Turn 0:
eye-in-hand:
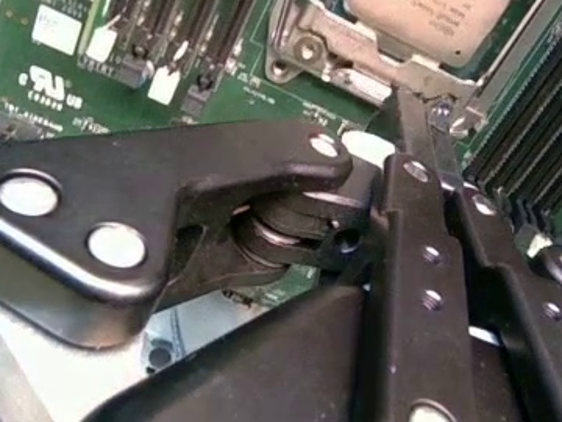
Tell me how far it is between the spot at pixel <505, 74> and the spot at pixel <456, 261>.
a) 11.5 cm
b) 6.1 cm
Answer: a)
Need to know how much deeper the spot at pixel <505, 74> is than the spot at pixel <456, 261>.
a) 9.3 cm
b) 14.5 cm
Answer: a)
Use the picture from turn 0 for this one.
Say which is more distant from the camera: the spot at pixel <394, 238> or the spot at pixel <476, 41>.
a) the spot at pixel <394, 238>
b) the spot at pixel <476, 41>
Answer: b)
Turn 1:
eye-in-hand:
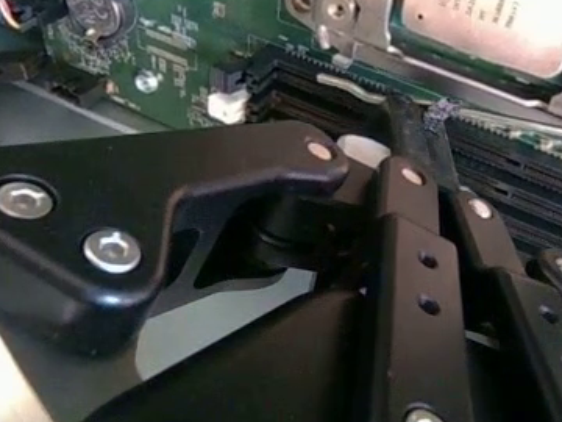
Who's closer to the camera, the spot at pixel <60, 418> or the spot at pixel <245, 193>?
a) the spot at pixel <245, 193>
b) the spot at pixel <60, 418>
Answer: b)
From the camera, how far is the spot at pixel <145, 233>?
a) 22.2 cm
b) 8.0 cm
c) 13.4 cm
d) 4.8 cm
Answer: b)
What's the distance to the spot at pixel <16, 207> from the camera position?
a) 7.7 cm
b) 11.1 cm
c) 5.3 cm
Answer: a)
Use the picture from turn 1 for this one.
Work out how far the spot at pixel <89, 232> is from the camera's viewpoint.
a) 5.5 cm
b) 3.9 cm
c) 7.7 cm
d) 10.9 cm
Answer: c)
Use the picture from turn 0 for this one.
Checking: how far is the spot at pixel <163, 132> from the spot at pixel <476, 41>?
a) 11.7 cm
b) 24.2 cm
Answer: a)
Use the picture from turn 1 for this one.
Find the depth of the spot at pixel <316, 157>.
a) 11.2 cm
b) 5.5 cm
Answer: a)
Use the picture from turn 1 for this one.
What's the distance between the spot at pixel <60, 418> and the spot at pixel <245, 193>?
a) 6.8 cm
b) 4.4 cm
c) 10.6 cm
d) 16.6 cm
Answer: b)
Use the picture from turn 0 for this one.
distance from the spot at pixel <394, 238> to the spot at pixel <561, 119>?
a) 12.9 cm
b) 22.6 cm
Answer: a)
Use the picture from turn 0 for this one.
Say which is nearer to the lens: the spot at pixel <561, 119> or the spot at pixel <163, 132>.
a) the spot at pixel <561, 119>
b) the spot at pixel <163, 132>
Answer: b)
